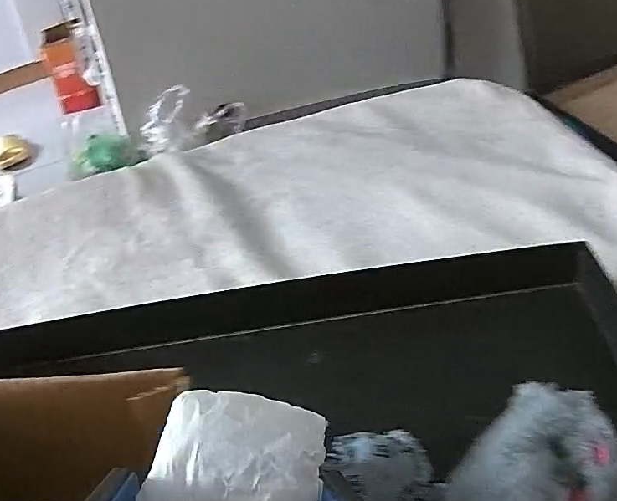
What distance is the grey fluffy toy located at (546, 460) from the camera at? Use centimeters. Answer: approximately 22.1 cm
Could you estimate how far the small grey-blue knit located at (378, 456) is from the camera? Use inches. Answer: approximately 10.9 in
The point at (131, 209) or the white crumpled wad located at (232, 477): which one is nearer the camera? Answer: the white crumpled wad located at (232, 477)
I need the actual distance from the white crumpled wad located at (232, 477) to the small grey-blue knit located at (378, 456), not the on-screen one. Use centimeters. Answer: approximately 17.2 cm
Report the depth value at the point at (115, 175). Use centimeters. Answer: approximately 58.2 cm
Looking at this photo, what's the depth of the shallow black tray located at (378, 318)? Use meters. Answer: approximately 0.376 m
